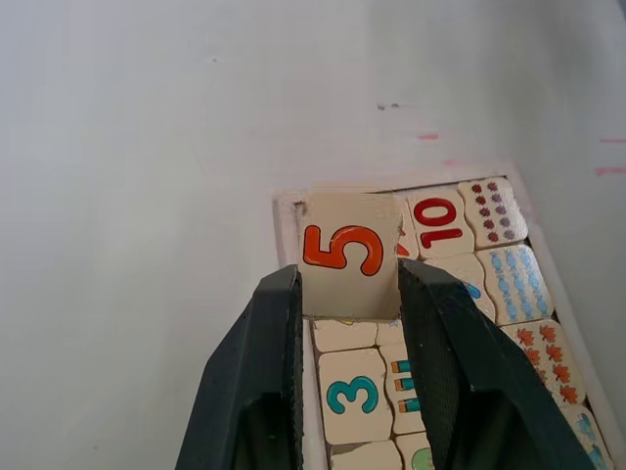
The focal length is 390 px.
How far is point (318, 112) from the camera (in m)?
0.221
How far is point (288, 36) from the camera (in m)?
0.243
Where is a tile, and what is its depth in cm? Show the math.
Location: (357, 415)
Opposite edges: (321, 400), (384, 393)
Size in the image = sqrt((384 - 321)^2 + (400 - 393)^2) = 63 px
Actual size ≈ 2.7 cm
Distance = focal length * actual size / size in the image = 390 * 2.7 / 63 = 16.7 cm
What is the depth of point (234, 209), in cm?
19.9
